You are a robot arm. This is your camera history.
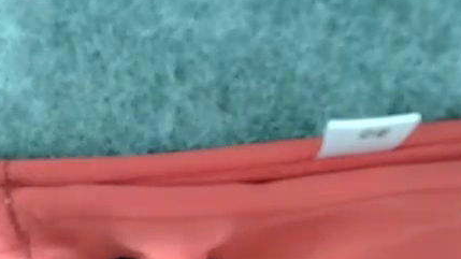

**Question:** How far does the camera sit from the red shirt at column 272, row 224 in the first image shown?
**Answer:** 11.7 centimetres

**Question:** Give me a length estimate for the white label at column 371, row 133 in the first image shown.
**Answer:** 2.0 centimetres

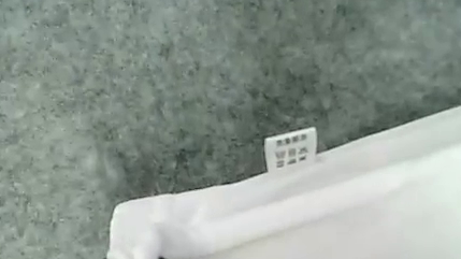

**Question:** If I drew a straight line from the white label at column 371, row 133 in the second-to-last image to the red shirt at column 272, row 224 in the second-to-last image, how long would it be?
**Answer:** 3.0 centimetres

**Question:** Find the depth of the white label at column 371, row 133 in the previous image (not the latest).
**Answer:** 10.6 centimetres

